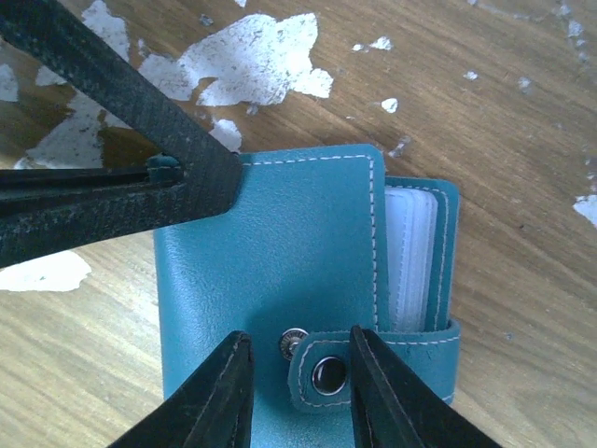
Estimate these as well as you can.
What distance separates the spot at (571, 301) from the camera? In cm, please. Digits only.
11.0
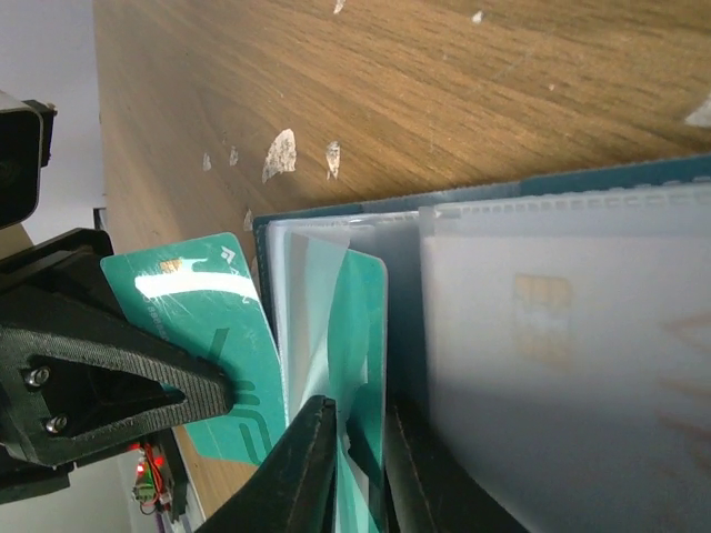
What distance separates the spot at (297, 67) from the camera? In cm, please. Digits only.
12.4
